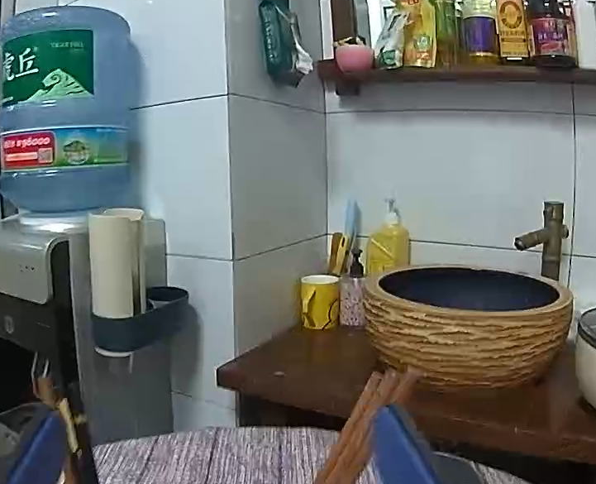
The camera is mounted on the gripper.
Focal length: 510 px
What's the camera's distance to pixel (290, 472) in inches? 21.6 inches
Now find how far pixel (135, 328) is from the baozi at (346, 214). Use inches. No baozi in view, so I can't say.
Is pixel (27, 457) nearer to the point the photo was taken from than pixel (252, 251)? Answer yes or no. yes
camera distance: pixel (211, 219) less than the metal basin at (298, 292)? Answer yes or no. I don't see a metal basin.
